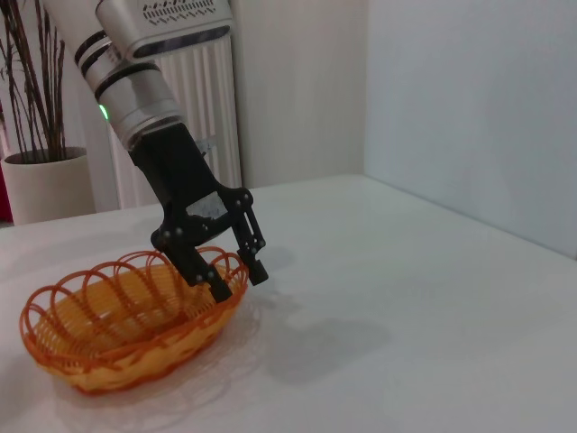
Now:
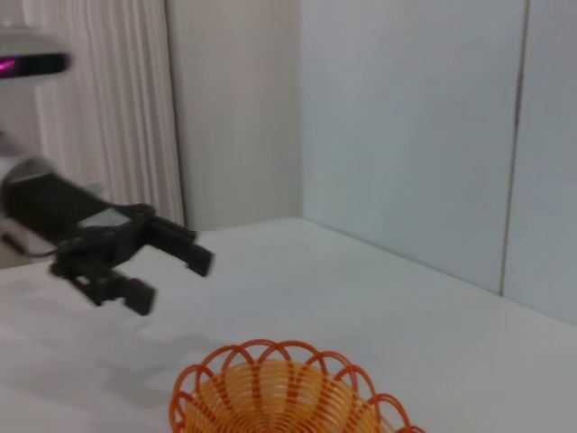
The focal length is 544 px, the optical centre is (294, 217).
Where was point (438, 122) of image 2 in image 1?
[521, 73]
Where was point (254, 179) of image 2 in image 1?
[315, 135]
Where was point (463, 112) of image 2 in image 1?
[551, 62]
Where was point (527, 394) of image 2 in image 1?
out of view
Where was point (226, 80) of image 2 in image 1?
[289, 32]
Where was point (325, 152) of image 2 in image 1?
[392, 106]
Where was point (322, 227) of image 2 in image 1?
[386, 185]
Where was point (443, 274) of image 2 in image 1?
[516, 236]
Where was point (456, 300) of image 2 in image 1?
[532, 263]
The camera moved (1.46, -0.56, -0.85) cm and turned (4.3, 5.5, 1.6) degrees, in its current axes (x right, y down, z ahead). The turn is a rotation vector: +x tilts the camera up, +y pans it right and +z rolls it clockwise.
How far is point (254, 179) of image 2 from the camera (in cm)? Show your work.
Same point in image 1: (315, 135)
Lens distortion: small
Corrected for the turn = (315, 135) rotated by (-4.3, -5.5, -1.6) degrees = (261, 177)
Parallax in x = 261 - 254 = 7 px, too small to triangulate
Estimated depth ≈ 123.3 cm
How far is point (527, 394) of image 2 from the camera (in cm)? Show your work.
Same point in image 1: out of view, so can't triangulate
Estimated depth ≈ 38.7 cm
